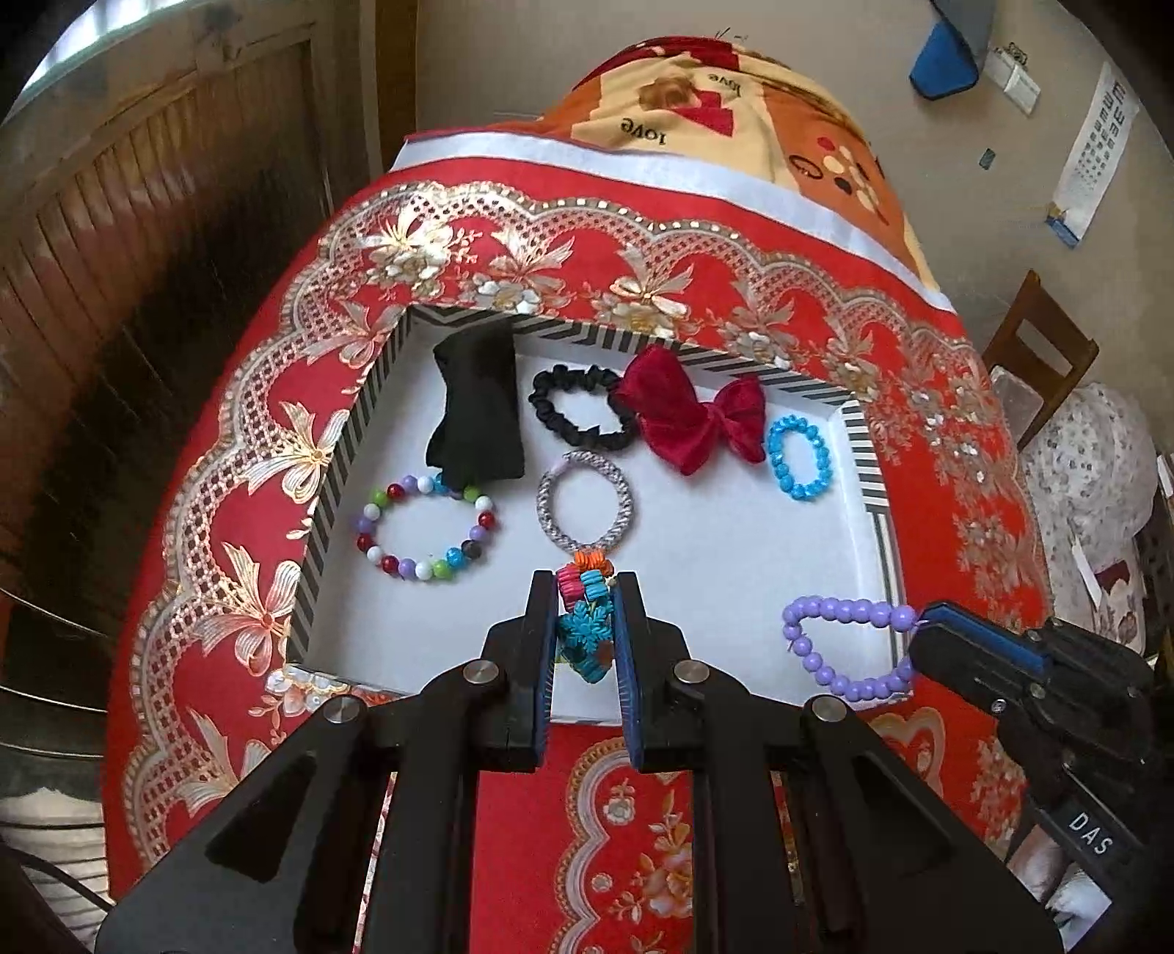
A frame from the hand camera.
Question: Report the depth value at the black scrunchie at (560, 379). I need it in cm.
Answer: The camera is 28.5 cm from the black scrunchie at (560, 379).

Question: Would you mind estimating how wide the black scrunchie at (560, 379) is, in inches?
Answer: Approximately 2.3 in.

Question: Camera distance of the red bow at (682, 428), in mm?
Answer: Its depth is about 269 mm.

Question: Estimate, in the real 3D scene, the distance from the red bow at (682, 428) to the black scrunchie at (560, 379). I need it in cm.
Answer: The distance is about 8.4 cm.

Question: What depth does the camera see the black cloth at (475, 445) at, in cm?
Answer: It's 22.9 cm away.

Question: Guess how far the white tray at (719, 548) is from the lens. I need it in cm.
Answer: Approximately 25.6 cm.

